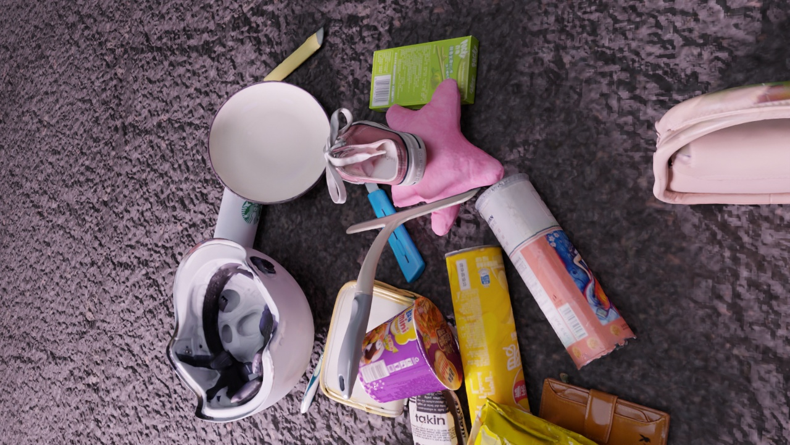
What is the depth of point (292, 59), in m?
0.912
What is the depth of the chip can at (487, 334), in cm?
66.2
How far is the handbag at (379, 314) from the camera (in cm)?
75.0
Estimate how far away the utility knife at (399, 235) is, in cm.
78.4
